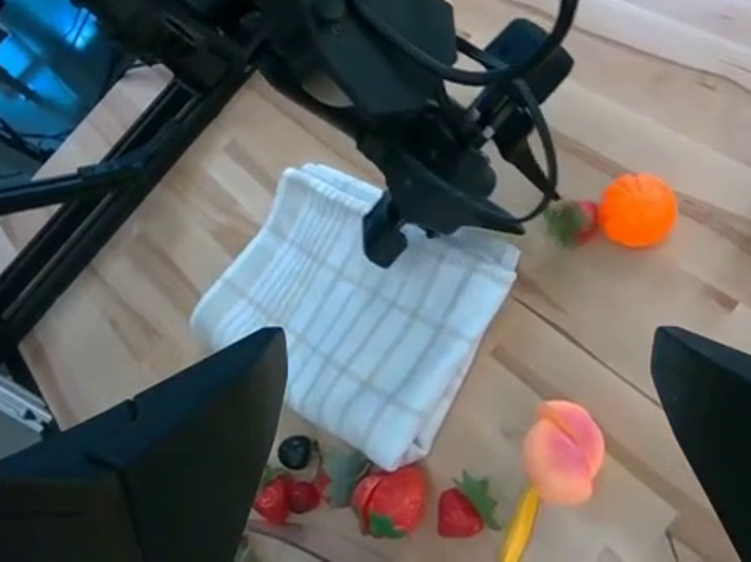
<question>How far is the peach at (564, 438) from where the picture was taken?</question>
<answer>Approximately 330 mm</answer>
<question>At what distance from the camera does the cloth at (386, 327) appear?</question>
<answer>Approximately 410 mm</answer>
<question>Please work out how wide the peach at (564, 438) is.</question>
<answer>Approximately 47 mm</answer>
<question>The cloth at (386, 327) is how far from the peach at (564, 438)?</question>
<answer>Approximately 151 mm</answer>
